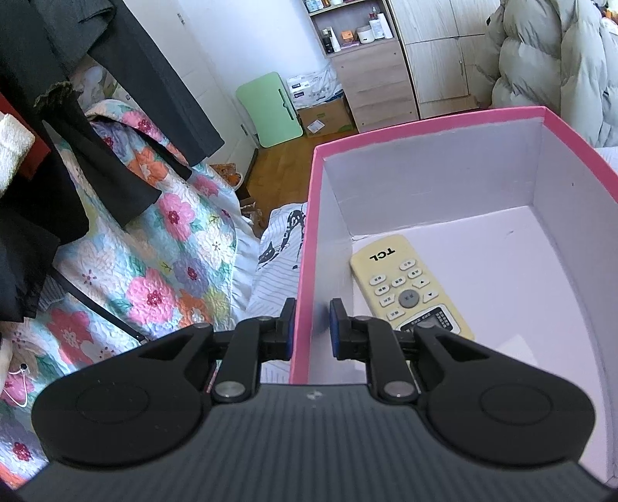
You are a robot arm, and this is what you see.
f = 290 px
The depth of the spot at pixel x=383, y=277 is 231 mm.
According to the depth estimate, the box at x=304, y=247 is 154 mm from the camera.
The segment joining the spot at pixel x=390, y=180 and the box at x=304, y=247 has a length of 121 mm.
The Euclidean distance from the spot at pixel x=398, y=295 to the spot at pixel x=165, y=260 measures 793 mm.
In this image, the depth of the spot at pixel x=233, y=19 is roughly 1568 mm.
